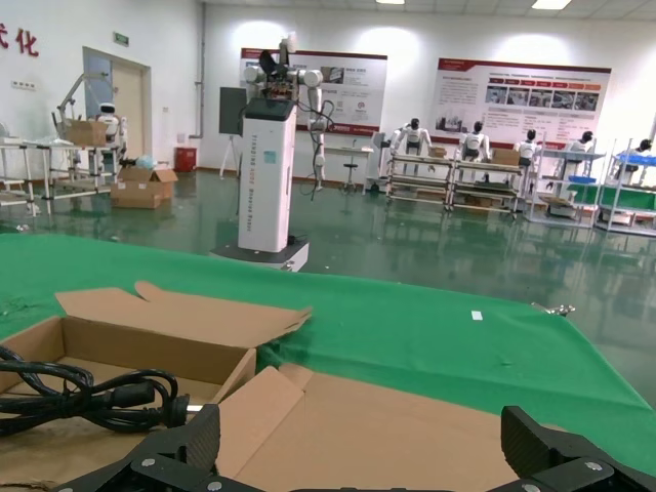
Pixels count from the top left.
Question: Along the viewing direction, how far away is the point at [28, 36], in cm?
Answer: 454.5 cm.

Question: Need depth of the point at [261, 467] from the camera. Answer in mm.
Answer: 317 mm.

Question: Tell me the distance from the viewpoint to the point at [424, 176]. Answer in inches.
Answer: 244.4 in.

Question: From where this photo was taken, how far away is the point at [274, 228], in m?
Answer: 2.630 m.

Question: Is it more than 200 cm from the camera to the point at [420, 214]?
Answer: Yes.

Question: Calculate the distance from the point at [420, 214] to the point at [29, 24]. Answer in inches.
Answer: 204.6 in.

